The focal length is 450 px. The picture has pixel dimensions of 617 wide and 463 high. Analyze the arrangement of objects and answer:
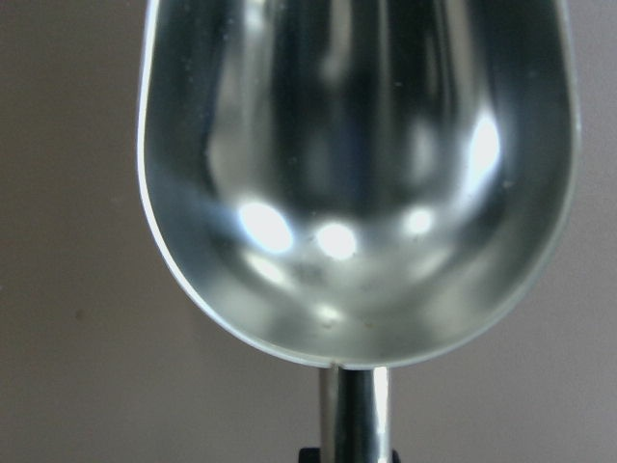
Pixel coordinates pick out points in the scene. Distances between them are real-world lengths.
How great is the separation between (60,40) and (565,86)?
178mm

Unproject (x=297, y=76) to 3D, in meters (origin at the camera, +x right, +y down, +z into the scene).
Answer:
(-0.003, -0.039, 0.114)

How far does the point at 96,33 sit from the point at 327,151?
11.8cm

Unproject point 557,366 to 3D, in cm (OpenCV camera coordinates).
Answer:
(12.1, 6.7, 21.8)

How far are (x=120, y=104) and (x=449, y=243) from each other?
13.8 cm

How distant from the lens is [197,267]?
105 millimetres

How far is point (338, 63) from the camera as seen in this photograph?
115 millimetres

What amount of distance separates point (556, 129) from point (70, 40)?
174 millimetres

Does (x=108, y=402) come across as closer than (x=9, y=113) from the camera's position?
No

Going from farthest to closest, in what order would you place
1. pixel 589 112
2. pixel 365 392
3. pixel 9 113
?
pixel 589 112 → pixel 9 113 → pixel 365 392

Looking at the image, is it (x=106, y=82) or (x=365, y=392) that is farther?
(x=106, y=82)

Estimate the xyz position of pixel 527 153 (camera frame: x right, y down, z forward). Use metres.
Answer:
(0.059, -0.021, 0.121)

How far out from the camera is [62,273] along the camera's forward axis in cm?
18.8

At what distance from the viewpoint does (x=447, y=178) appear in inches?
4.56

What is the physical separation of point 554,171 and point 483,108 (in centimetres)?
3.0

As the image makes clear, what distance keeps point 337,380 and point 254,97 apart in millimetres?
71

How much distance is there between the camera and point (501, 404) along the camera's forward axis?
0.219 m

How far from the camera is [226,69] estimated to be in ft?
0.366

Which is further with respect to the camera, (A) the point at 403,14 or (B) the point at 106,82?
(B) the point at 106,82

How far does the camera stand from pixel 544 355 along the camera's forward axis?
21.6 cm

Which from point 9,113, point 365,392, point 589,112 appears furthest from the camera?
point 589,112

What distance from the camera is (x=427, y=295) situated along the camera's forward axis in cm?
11.0

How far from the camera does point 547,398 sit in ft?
0.724
